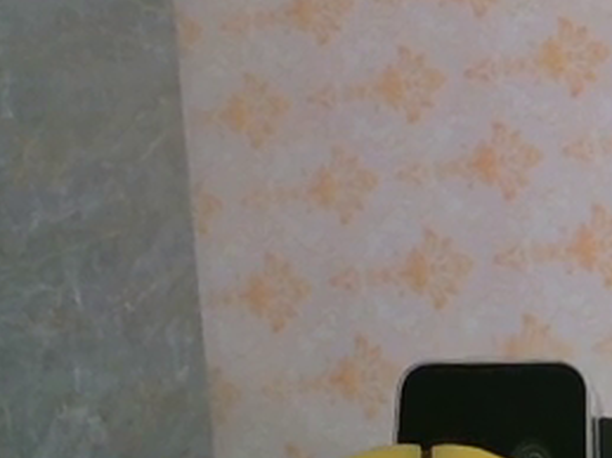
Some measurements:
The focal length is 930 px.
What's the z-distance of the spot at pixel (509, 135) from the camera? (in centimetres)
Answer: 67.5 centimetres
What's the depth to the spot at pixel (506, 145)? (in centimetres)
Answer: 67.5 centimetres
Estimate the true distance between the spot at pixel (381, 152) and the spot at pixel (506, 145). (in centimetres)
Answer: 9.5 centimetres
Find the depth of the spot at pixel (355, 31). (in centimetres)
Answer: 71.3 centimetres
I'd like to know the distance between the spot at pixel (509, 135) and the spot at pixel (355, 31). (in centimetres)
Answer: 14.5 centimetres
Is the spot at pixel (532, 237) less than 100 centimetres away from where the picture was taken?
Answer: yes
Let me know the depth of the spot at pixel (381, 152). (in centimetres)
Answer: 70.1 centimetres
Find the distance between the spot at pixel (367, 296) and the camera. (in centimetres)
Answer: 69.6 centimetres
